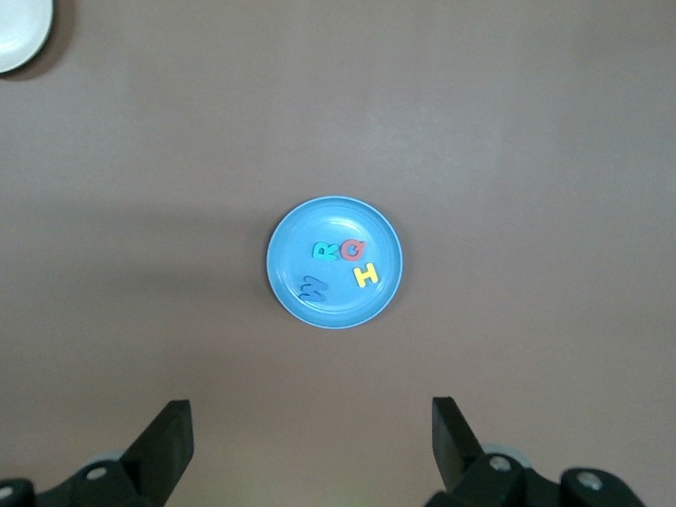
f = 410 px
What do the fingertips have to move, sideways, up/down and forward/back, to reach the blue plate at pixel (334, 250)?
Answer: right 0.006 m, up 0.014 m and forward 0.449 m
